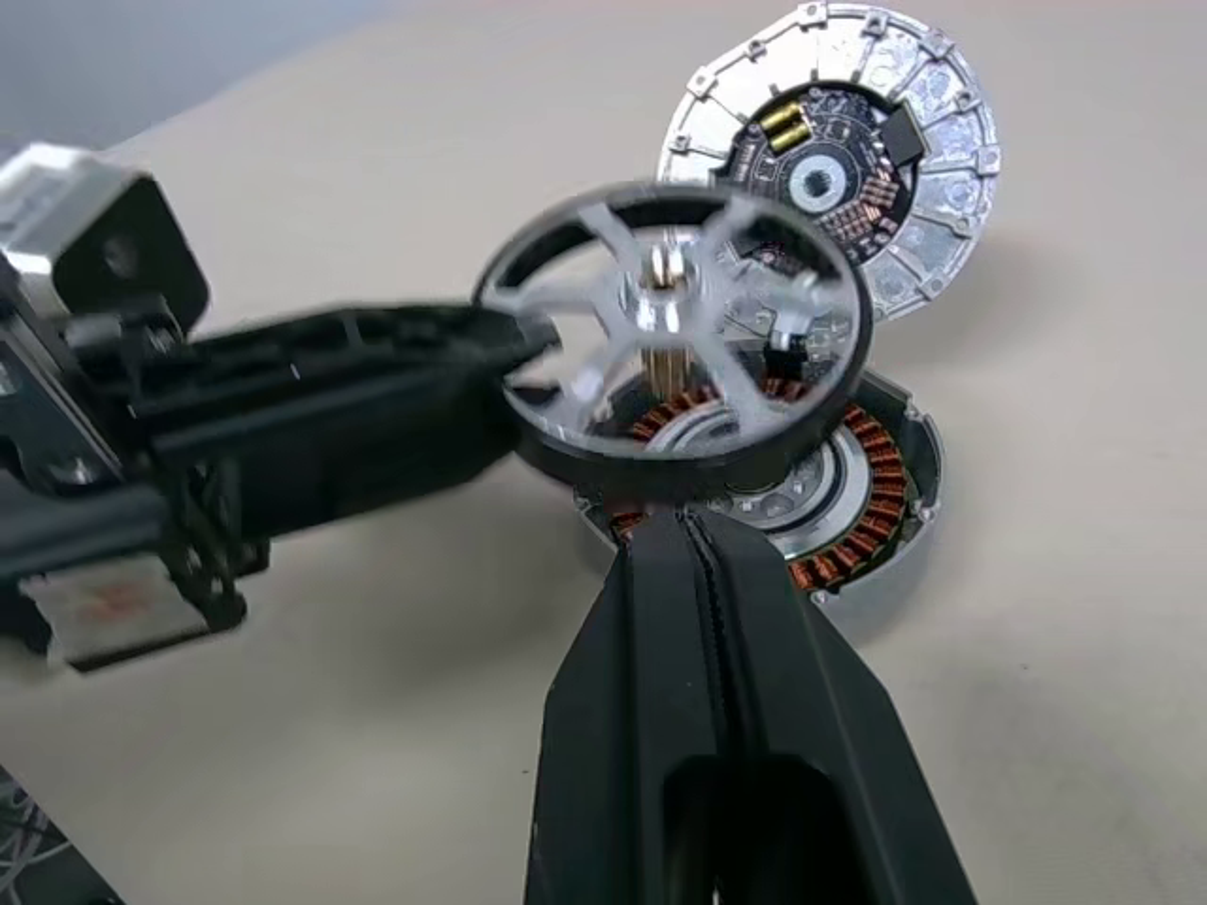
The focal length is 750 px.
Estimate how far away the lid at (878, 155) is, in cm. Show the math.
Actual size ≈ 8.5 cm
Opposite edges: (724, 55), (983, 224)
Size in the image = sqrt((983 - 724)^2 + (224 - 55)^2) = 309 px
Distance = focal length * actual size / size in the image = 750 * 8.5 / 309 = 20.6 cm
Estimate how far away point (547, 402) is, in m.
0.145
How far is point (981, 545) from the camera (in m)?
0.193
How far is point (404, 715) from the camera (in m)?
0.186
